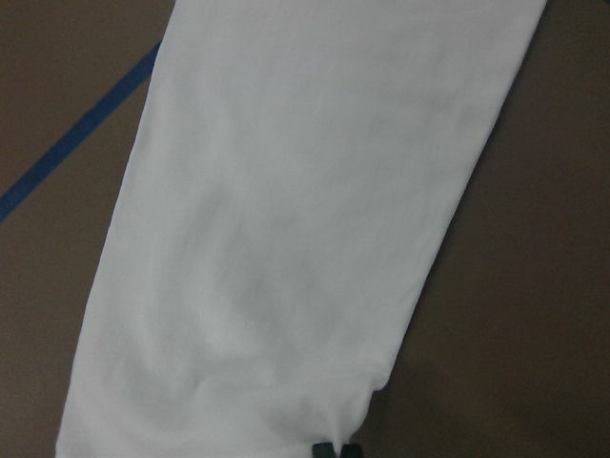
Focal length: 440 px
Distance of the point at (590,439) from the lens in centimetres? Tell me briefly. About 17.4 cm.
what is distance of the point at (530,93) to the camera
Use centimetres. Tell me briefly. 20.6 cm.
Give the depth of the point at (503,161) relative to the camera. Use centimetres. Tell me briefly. Looks like 20.0 cm.
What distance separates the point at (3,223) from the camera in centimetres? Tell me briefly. 21.2 cm or so.
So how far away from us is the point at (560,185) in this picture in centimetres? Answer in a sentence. It's 19.6 cm away.
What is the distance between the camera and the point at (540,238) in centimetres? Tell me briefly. Depth: 19.2 cm.
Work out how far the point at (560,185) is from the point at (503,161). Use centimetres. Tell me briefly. Straight line: 2.7 cm.
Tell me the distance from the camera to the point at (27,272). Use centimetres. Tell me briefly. Approximately 20.6 cm.
